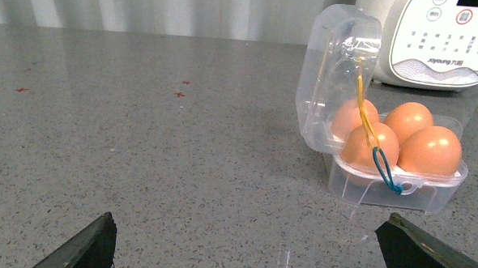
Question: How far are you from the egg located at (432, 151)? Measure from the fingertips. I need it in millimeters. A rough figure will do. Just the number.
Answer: 195

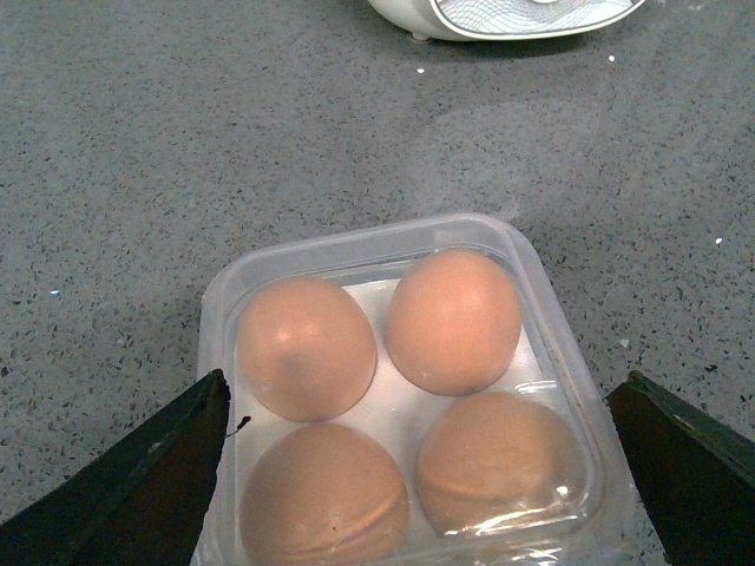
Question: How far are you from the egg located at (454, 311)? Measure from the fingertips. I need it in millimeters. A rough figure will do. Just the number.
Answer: 34

